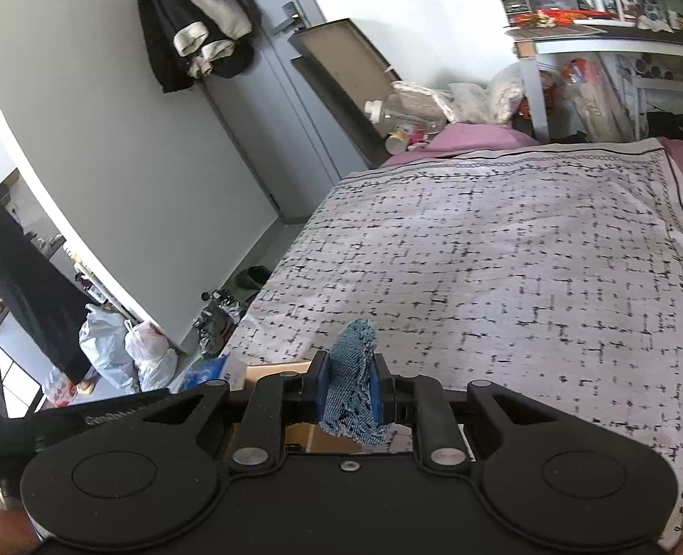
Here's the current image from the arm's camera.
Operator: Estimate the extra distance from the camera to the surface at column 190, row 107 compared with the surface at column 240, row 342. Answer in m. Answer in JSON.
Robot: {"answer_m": 0.82}
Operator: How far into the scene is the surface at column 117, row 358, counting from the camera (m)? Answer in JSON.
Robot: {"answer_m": 1.28}
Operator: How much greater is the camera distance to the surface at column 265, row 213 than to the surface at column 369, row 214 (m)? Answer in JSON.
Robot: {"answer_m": 1.15}
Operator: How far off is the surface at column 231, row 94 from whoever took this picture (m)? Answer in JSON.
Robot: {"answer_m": 1.39}
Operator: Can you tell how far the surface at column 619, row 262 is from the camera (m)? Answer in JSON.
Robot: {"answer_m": 0.31}
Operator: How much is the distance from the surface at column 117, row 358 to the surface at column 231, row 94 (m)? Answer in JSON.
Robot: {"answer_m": 1.35}
